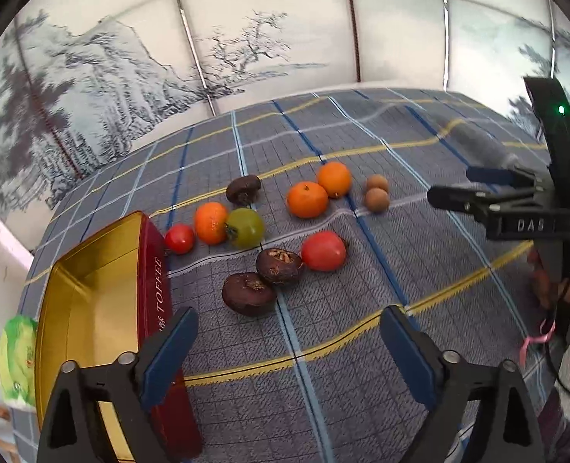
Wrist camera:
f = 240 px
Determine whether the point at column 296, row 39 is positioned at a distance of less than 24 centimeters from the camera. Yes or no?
No.

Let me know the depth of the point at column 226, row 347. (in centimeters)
16 centimeters.

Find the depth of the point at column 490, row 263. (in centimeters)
16 centimeters.

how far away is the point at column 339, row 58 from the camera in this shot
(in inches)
24 inches.

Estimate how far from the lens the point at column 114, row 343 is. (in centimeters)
17 centimeters.

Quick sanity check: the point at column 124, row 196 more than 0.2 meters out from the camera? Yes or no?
Yes.

